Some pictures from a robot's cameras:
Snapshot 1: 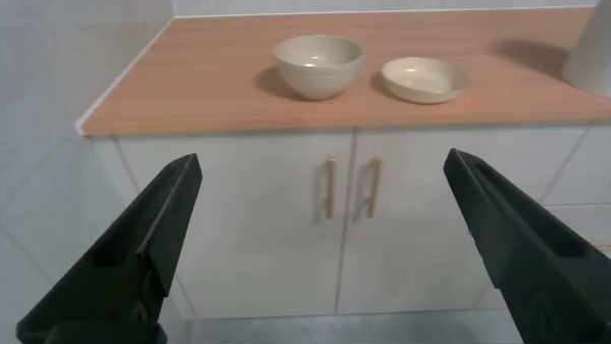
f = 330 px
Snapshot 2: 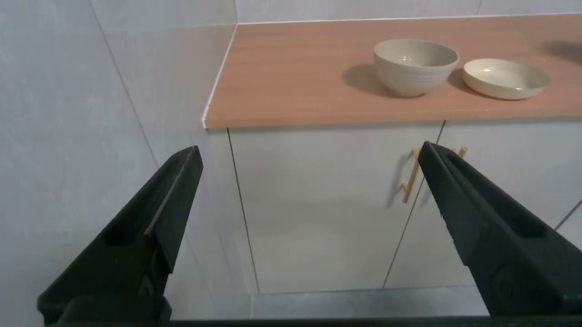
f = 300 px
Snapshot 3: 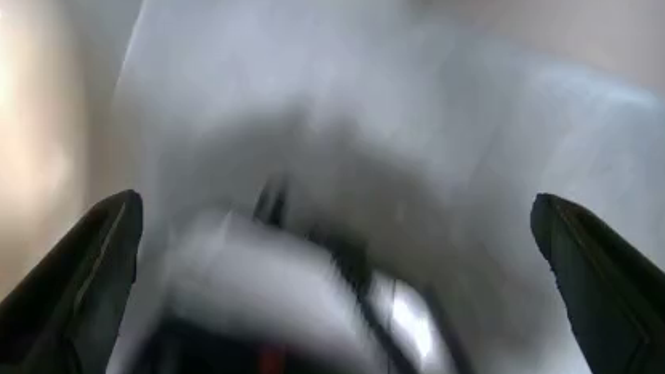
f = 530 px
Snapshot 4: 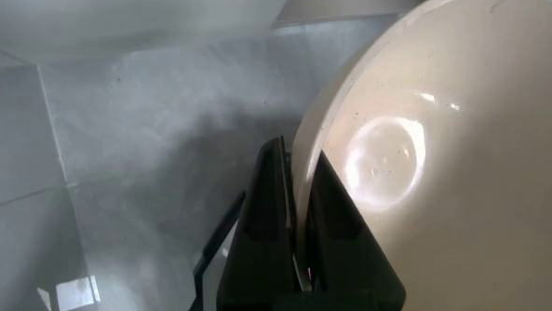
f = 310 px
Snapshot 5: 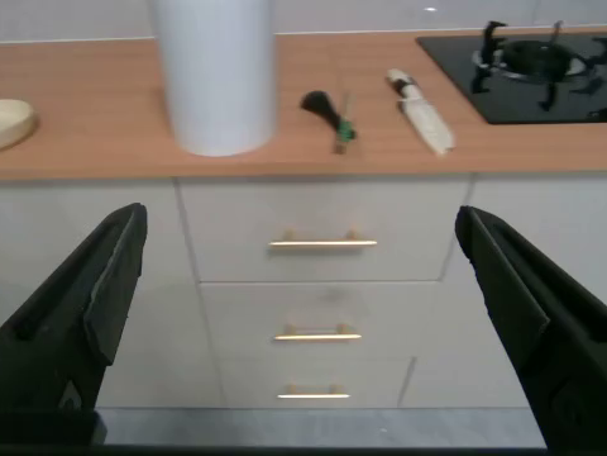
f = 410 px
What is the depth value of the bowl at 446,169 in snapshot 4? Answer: 168 mm.
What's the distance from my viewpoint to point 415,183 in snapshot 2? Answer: 605 mm.
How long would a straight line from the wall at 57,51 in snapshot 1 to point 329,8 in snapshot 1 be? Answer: 688 mm.
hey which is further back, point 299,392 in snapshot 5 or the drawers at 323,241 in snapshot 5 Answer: Point 299,392 in snapshot 5.
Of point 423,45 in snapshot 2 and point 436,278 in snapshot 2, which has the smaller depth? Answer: Point 423,45 in snapshot 2.
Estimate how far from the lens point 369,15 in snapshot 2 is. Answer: 903 mm.
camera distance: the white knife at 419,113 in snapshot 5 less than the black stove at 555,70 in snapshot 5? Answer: Yes.
